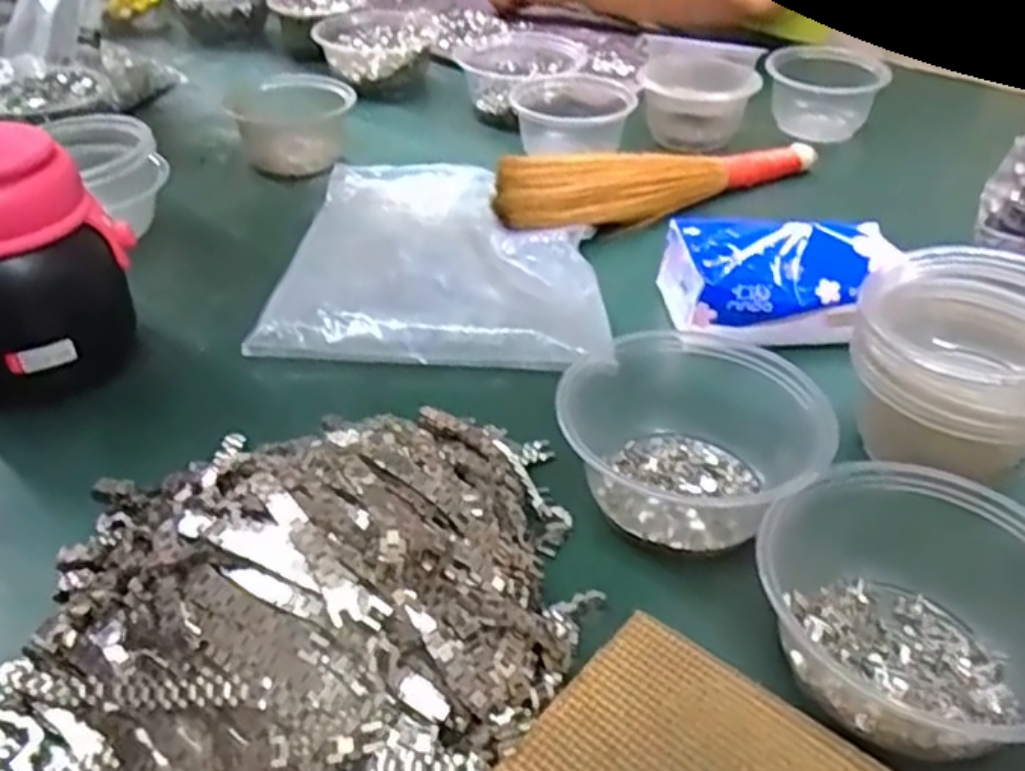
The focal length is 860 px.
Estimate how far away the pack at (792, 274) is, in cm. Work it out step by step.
Endpoints: (664, 249), (898, 257)
Physical span ≈ 15.6 cm
Apparent span = √((898 − 664)² + (257 − 249)²) = 234 px
Depth = focal length × physical span ÷ apparent span = 860 × 15.6 ÷ 234 = 57.3 cm
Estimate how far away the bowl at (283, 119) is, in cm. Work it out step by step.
Endpoints: (225, 100), (357, 100)
Physical span ≈ 11.8 cm
Apparent span = 357 − 225 = 132 px
Depth = focal length × physical span ÷ apparent span = 860 × 11.8 ÷ 132 = 76.9 cm
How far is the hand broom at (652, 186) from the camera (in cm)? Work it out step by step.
Endpoints: (495, 185), (807, 170)
Physical span ≈ 26.2 cm
Apparent span = √((807 − 495)² + (185 − 170)²) = 312 px
Depth = focal length × physical span ÷ apparent span = 860 × 26.2 ÷ 312 = 72.2 cm
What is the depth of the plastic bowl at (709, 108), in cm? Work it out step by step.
Endpoints: (640, 82), (762, 82)
Physical span ≈ 11.9 cm
Apparent span = 762 − 640 = 122 px
Depth = focal length × physical span ÷ apparent span = 860 × 11.9 ÷ 122 = 83.9 cm
